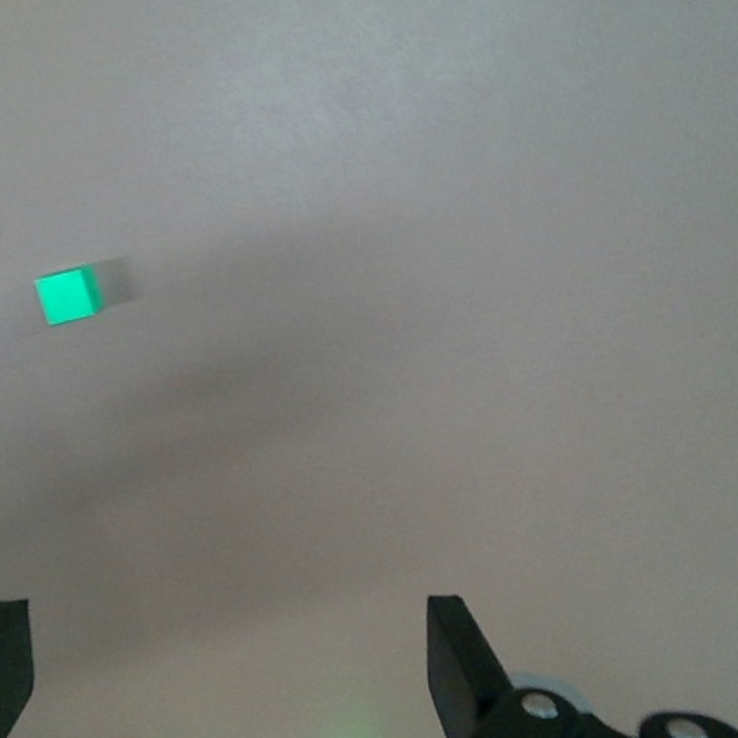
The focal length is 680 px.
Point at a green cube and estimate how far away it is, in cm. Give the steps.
Position in the image: (70, 293)
Endpoints: (64, 270), (76, 319)
Size in the image = sqrt((76 - 64)**2 + (319 - 270)**2) = 50 px
Real size ~ 3.7 cm
Depth = focal length * real size / size in the image = 680 * 3.7 / 50 = 50.3 cm
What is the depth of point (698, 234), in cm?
52.1
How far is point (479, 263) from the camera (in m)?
0.527
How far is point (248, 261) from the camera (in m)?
0.526
